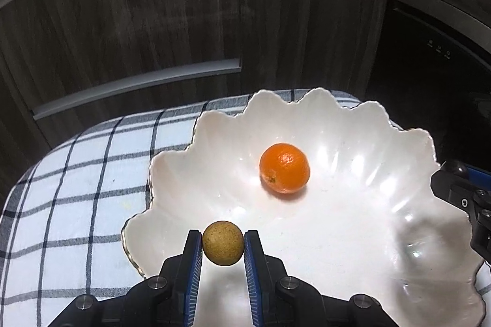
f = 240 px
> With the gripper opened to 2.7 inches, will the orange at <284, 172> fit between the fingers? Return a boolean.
True
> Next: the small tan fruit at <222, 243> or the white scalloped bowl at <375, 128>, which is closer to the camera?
The small tan fruit.
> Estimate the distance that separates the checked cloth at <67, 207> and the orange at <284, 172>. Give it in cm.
23.0 centimeters.
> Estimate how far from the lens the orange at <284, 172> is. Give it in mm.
199 millimeters.
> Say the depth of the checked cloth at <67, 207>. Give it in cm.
23.0 centimeters.
